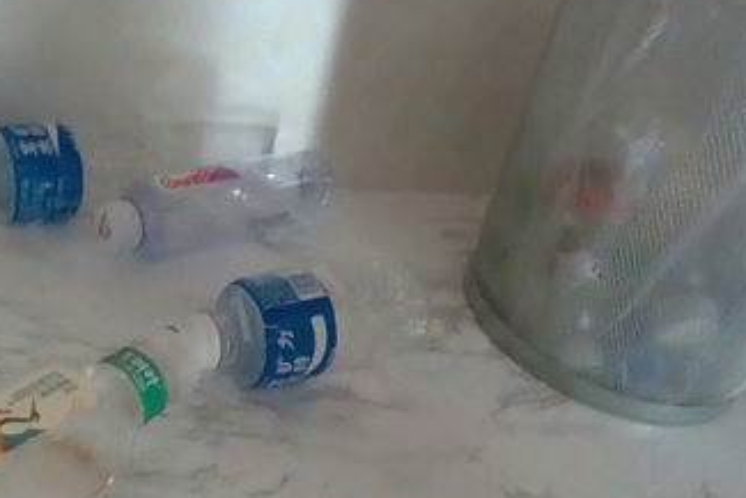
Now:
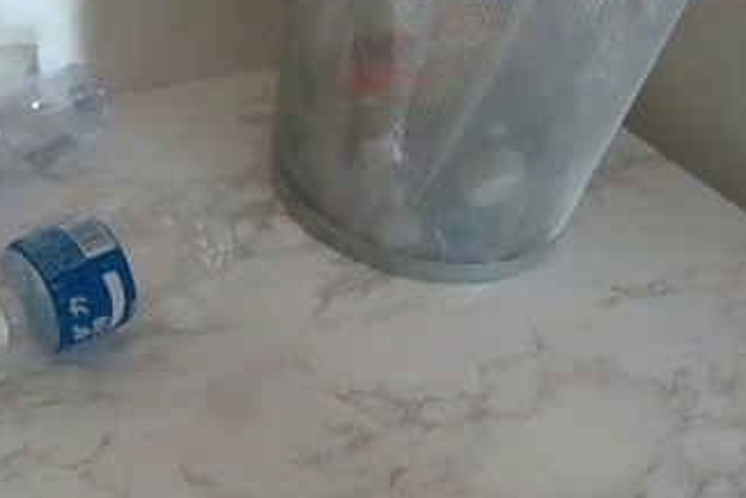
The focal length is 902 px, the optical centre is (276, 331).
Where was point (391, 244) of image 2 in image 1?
[573, 365]
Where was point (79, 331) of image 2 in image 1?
[282, 365]
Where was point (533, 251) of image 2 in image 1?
[710, 405]
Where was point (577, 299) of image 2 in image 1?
out of view
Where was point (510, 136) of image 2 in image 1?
[710, 286]
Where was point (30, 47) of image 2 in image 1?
[271, 129]
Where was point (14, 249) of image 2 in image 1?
[237, 284]
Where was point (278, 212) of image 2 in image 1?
[467, 319]
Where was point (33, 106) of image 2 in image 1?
[268, 177]
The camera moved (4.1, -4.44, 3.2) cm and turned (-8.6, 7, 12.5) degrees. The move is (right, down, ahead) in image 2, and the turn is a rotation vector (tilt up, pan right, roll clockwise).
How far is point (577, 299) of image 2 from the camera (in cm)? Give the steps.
In image 1: out of view, so can't triangulate
Depth ≈ 58.9 cm
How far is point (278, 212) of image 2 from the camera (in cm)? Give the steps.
In image 1: (467, 319)
Lens distortion: small
Corrected for the turn = (467, 319) rotated by (8.6, -7, -12.5) degrees = (335, 155)
Shift in x = 335 − 278 = 57 px
Pixels from centre = 335 − 276 = 59 px
Depth = (focal length × move right − pixels from centre × move ahead) ÷ shift = (902 × 4.1 − 59 × 3.2) ÷ 57 = (3698.2 − 188.8) ÷ 57 = 3509.4 ÷ 57 = 61.6 cm
